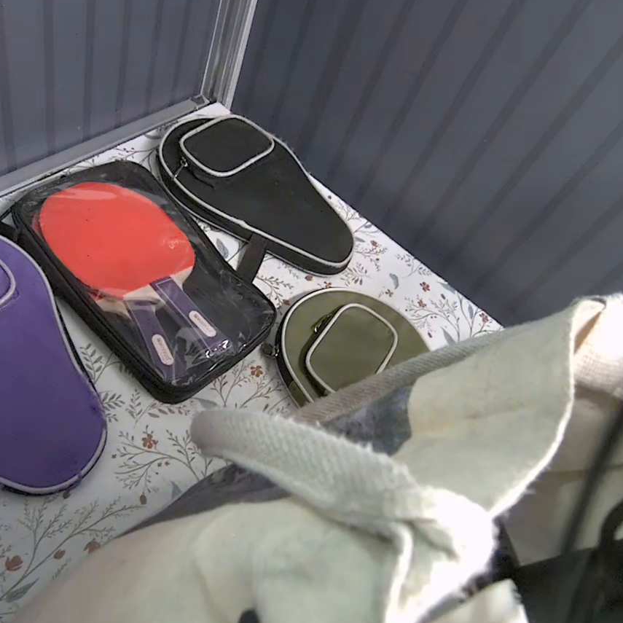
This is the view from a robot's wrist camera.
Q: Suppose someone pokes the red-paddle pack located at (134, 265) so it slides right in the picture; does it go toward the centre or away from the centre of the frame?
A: Toward the centre.
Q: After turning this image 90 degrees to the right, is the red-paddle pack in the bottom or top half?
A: Top.
